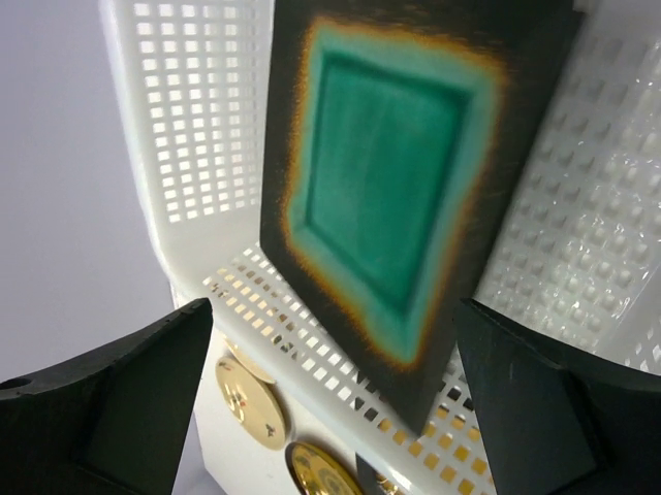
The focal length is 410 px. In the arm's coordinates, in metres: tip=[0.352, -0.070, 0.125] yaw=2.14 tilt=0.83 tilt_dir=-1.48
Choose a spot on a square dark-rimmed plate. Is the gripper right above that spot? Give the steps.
Square dark-rimmed plate: at (407, 105)
Where the gripper would land: (444, 241)
Error right in the image ≈ -0.031 m
Error up in the image ≈ 0.061 m
Image right, in the arm's axes = (cos(yaw), sin(yaw)) = (cos(2.14), sin(2.14)) = (-0.539, 0.842)
Image up, in the arm's axes = (-sin(yaw), cos(yaw)) = (-0.842, -0.539)
Move = error right * image right + error up * image up = -0.031 * (-0.539, 0.842) + 0.061 * (-0.842, -0.539) = (-0.035, -0.059) m
Goal = tip + move = (0.352, -0.070) + (-0.035, -0.059) = (0.317, -0.129) m
Length of the move = sqrt((-0.035)^2 + (-0.059)^2) = 0.069 m
Lined up (within 0.02 m)? 0.069 >= 0.02, so no
